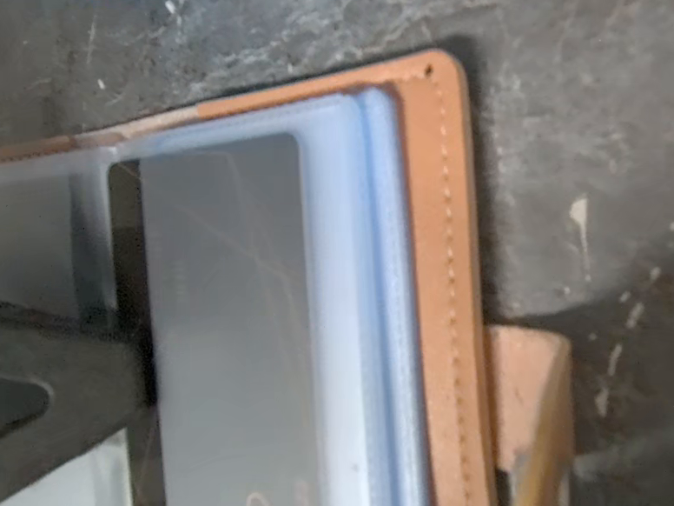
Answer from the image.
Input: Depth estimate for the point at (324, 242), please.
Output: Approximately 10.2 cm.
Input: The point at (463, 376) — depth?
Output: Looks like 8.9 cm.
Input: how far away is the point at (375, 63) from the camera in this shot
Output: That's 10.4 cm.
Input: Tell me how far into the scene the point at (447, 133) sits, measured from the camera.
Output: About 9.0 cm.
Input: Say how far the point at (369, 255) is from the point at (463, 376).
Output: 2.4 cm
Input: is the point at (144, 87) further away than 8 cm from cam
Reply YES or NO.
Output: YES.
